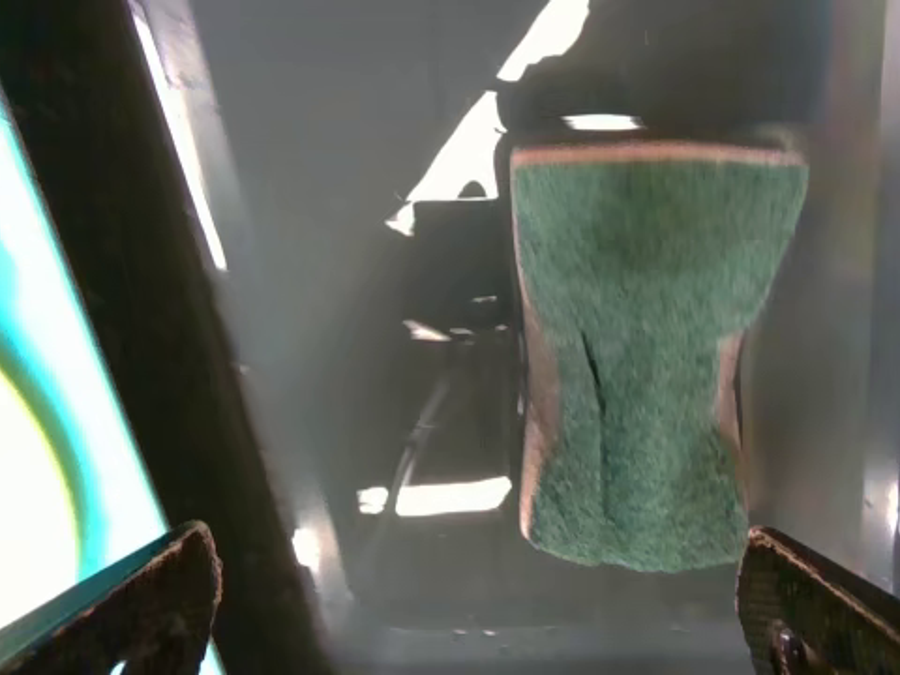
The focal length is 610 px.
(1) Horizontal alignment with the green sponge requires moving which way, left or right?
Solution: Right.
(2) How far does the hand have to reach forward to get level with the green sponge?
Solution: 3.8 cm.
